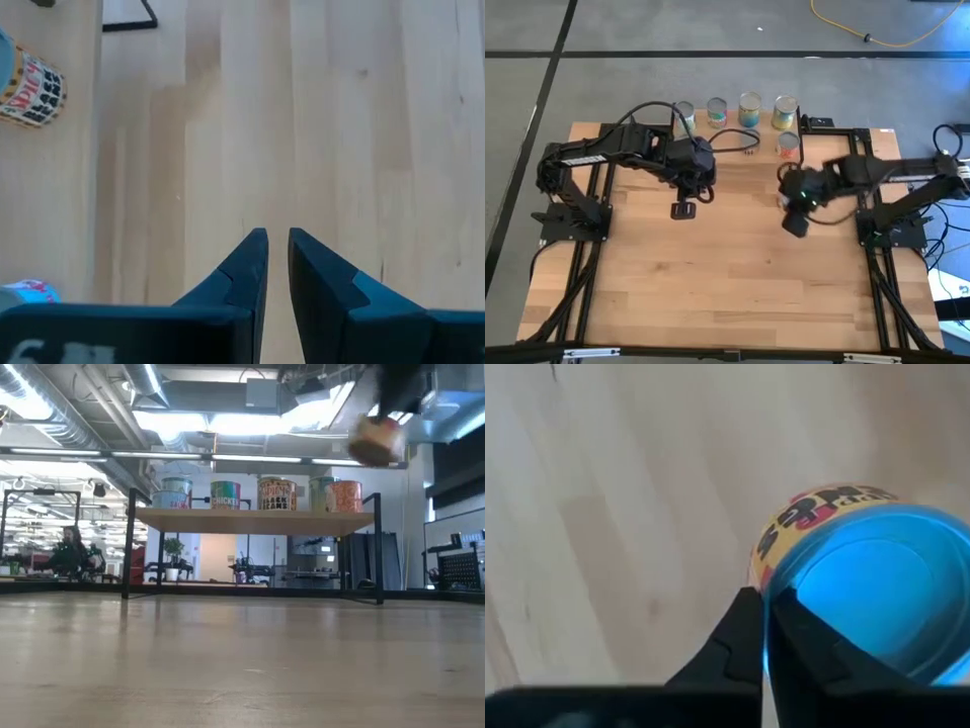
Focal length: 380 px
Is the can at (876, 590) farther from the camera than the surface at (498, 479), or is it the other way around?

The surface at (498, 479)

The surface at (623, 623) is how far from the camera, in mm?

336 millimeters

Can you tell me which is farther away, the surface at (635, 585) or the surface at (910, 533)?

The surface at (635, 585)

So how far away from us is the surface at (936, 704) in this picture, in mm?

34 millimeters

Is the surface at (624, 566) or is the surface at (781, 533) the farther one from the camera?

The surface at (624, 566)

